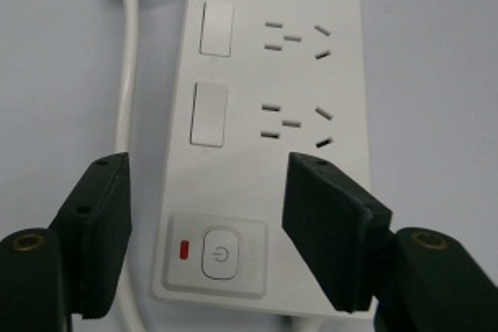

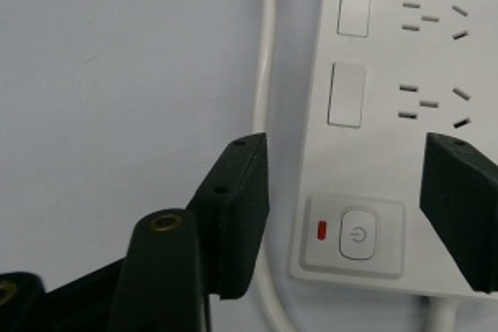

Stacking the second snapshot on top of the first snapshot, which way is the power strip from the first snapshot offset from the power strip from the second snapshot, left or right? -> Left.
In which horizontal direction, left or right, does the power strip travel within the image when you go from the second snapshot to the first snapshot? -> Left.
